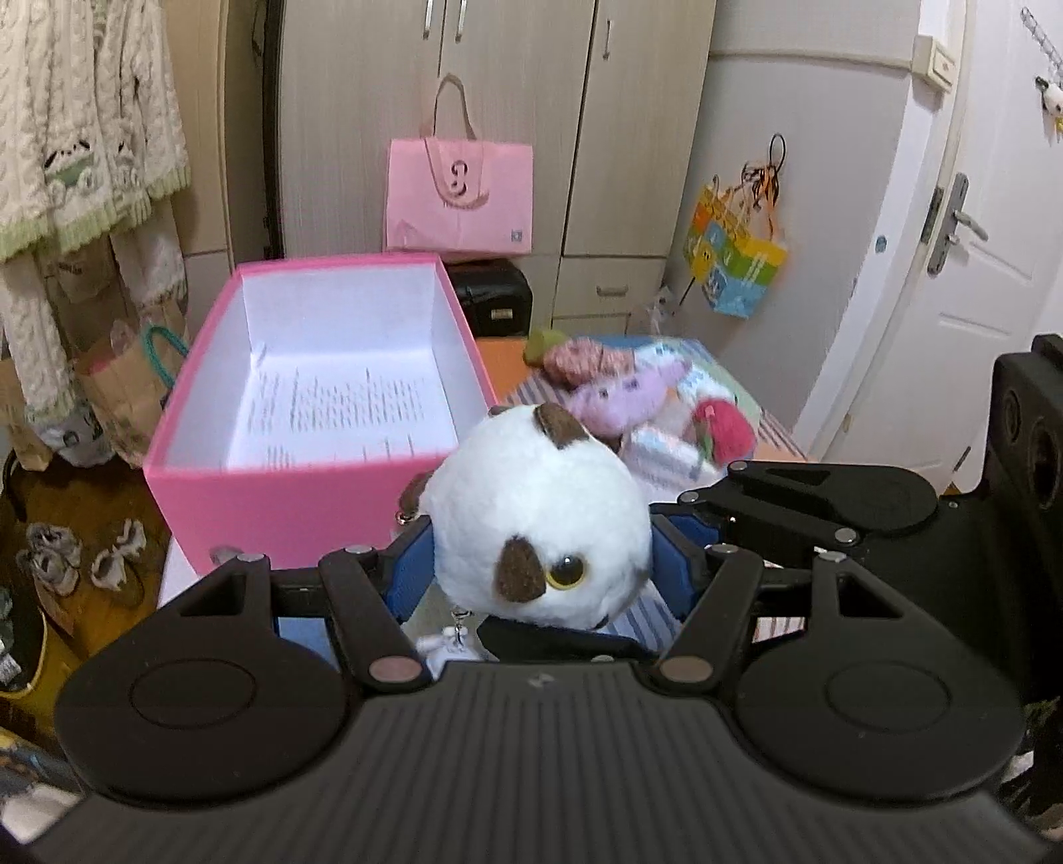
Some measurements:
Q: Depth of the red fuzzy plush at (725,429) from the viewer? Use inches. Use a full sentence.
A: The camera is separated from the red fuzzy plush at (725,429) by 14.4 inches.
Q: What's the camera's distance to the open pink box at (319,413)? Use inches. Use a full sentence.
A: Looking through the camera, the open pink box at (319,413) is about 16.6 inches away.
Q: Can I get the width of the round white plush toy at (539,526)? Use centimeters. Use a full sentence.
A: For the round white plush toy at (539,526), the width is 7.1 centimeters.
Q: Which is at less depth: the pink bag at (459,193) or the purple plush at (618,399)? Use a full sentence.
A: Of the pink bag at (459,193) and the purple plush at (618,399), the shallower in depth is the purple plush.
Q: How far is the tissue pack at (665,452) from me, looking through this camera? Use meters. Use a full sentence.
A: In this image, the depth of the tissue pack at (665,452) is roughly 0.393 meters.
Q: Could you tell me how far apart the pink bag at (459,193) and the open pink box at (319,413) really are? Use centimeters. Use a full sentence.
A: The pink bag at (459,193) and the open pink box at (319,413) are 73.0 centimeters apart.
